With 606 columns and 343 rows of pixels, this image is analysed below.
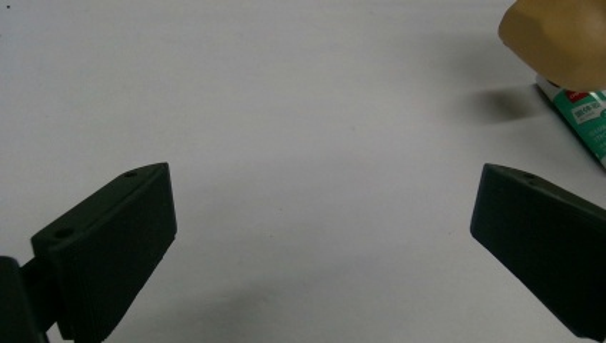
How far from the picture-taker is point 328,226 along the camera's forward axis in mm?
153

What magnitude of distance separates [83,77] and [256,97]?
9.7cm

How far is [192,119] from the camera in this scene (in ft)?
0.564

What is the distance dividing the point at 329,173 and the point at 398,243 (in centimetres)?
5.1

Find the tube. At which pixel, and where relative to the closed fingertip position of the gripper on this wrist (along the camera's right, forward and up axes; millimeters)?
(582, 119), offset (191, 110, 40)

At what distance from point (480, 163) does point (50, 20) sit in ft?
0.933

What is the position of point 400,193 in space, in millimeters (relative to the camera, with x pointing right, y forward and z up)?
(54, 172, -12)

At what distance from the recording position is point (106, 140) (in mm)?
154

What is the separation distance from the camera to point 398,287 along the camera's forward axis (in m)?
0.143

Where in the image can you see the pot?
[558, 39]

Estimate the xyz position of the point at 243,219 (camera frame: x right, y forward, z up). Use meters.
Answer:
(-0.028, 0.147, -0.023)

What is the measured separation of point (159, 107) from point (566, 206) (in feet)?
0.583

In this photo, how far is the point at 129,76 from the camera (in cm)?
18.0

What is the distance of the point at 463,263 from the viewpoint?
0.512ft

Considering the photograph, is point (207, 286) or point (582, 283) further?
point (207, 286)

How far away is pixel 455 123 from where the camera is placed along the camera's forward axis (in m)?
0.213

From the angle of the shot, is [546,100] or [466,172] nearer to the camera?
[466,172]

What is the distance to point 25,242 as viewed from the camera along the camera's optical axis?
123 millimetres

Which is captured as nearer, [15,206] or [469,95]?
[15,206]
